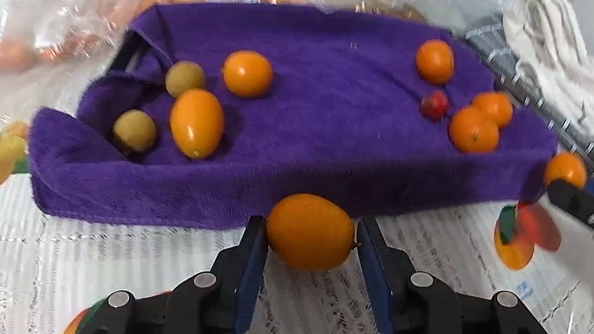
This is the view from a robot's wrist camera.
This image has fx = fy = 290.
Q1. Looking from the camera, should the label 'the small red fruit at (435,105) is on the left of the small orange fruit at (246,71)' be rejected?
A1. yes

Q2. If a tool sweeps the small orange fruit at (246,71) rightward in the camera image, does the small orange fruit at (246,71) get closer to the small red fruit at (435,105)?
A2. yes

